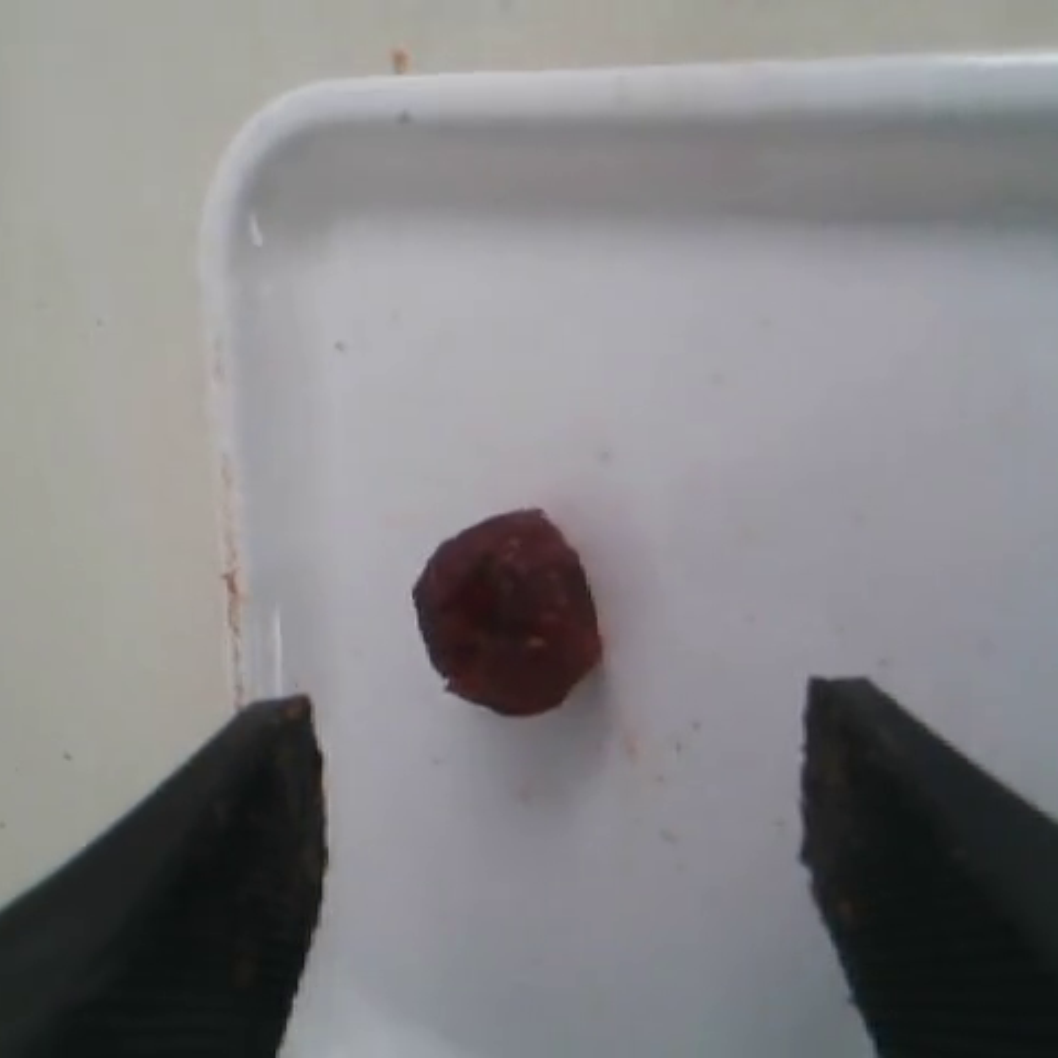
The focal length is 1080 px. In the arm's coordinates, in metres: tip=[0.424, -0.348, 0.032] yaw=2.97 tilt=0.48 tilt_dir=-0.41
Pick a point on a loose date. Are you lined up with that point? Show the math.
Loose date: pixel (508, 611)
Where the gripper would land: (698, 621)
Gap right in the picture ≈ -0.023 m
Gap up in the picture ≈ 0.004 m
Picture right, in the arm's axes = (cos(yaw), sin(yaw)) = (cos(2.97), sin(2.97)) = (-0.985, 0.171)
Picture up, in the arm's axes = (-sin(yaw), cos(yaw)) = (-0.171, -0.985)
Move = gap right * picture right + gap up * picture up = -0.023 * (-0.985, 0.171) + 0.004 * (-0.171, -0.985) = (0.022, -0.008) m
New position = tip + move = (0.424, -0.348) + (0.022, -0.008) = (0.446, -0.356) m
Distance to move = sqrt(0.022^2 + (-0.008)^2) = 0.023 m
Lined up (within 0.02 m)? 0.023 >= 0.02, so no
